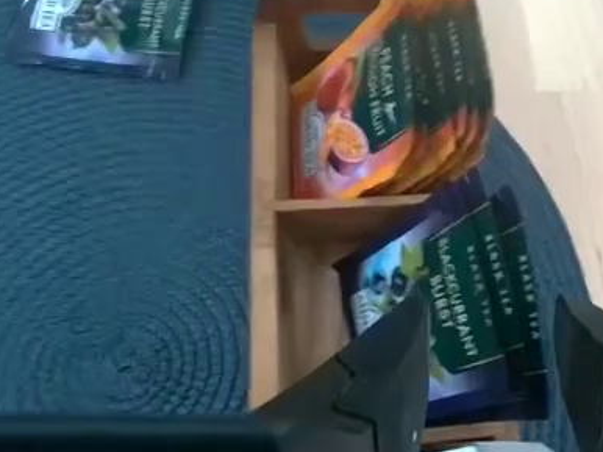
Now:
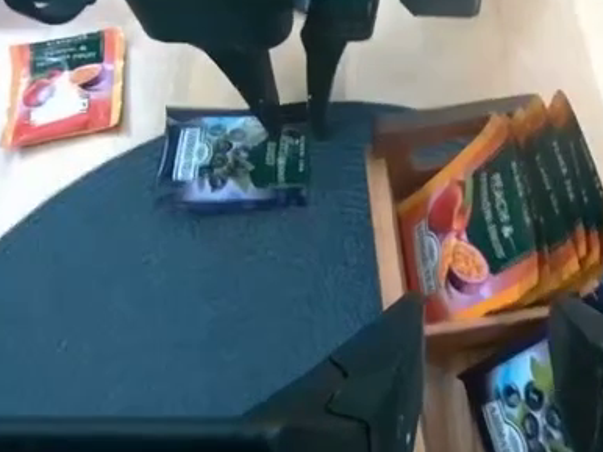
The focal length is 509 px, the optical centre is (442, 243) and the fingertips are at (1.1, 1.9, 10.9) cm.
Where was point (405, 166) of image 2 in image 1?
[299, 42]
